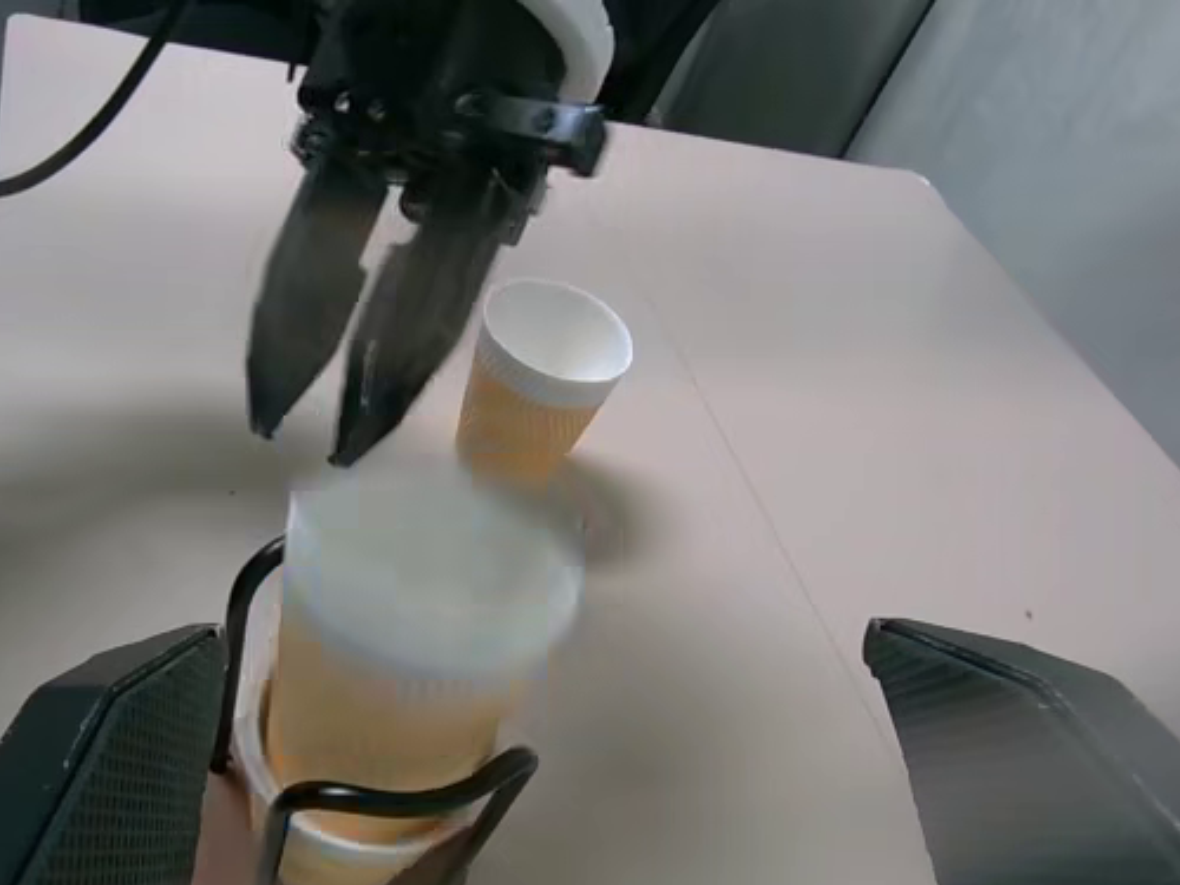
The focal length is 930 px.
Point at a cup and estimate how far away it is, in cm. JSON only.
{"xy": [553, 355], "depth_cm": 41.5}
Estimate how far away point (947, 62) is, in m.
0.966
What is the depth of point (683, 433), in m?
0.517
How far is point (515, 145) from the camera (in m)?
0.191
